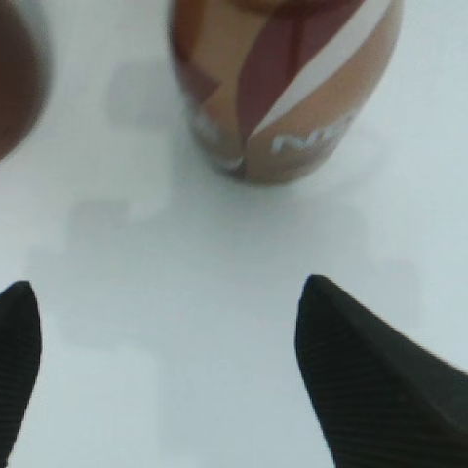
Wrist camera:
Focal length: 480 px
Input: How much farther forward along the tool axis is the bottle @ (310, 82) than the fingertips? (Unit: inches)
Output: Something like 0.6 inches.
Input: If the end effector should aim straight at the bottle @ (310, 82), what in-plane move is needed? (Unit: inches)
Output: Correction is 1.3 inches to the right and 2.2 inches up.
